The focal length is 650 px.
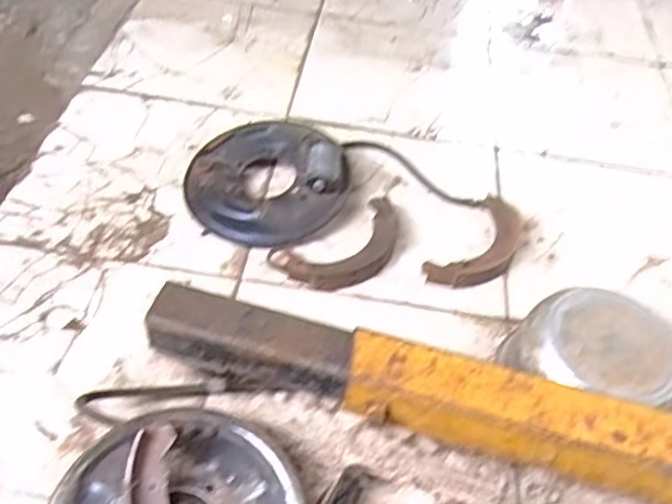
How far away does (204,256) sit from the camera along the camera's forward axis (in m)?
0.98

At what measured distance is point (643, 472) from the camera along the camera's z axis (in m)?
0.66

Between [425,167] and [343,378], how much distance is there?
0.57 meters

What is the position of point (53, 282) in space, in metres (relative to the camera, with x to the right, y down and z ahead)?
(-0.405, 0.044, 0.928)

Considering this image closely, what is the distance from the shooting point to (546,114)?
4.214 feet

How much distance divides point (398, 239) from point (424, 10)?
0.75 metres

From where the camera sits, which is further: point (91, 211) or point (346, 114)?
point (346, 114)

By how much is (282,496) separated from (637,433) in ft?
1.25

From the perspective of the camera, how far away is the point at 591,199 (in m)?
1.13

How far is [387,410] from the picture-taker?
0.69m

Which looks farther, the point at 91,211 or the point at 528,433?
the point at 91,211

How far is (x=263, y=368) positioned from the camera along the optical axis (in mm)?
724

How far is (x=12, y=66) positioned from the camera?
1215 millimetres

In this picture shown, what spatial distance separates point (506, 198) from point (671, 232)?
285 millimetres

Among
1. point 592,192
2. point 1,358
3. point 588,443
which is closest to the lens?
point 588,443

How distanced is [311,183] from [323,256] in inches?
4.61

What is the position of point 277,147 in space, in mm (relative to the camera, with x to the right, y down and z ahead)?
(-98, -178, 1095)

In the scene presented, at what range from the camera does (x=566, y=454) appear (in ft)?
2.21

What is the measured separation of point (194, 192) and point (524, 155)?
606mm

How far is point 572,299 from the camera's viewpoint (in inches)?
32.48

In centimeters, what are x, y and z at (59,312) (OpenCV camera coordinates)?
(-38.2, 8.3, 89.5)

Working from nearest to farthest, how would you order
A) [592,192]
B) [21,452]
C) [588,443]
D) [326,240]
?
[588,443] → [21,452] → [326,240] → [592,192]

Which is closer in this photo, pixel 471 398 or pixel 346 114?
pixel 471 398
